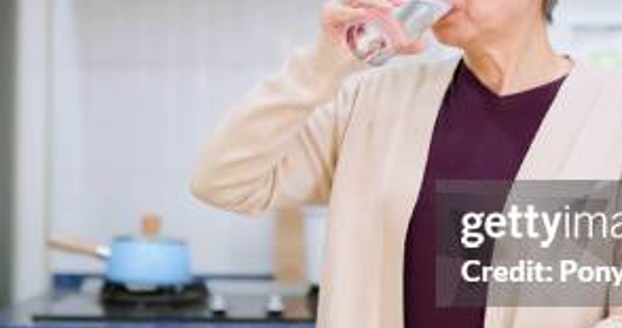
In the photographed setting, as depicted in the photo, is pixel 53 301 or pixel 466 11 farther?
pixel 53 301

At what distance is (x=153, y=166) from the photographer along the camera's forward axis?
2.62 meters

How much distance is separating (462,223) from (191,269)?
55.7 inches

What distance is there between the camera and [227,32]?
261 cm

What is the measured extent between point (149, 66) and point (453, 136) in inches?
57.4

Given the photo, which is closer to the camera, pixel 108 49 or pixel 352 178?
pixel 352 178

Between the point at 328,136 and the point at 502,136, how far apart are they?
21cm

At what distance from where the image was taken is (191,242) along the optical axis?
2.61 metres

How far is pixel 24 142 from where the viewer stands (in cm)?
263

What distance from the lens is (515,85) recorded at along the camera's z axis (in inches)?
51.4

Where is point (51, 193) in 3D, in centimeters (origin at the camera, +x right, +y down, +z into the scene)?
(-61, 7, 264)

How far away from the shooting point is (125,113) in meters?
2.63

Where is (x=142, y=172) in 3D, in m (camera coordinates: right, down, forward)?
(-0.39, 0.02, 2.62)

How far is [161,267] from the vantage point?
2.24 metres

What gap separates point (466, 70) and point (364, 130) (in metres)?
0.14

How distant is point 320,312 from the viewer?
1.28 metres

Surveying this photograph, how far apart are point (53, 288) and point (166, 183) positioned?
355mm

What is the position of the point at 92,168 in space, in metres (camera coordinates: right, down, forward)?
(-0.51, 0.01, 2.63)

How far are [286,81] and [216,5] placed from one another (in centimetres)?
145

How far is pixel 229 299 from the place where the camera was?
231 cm
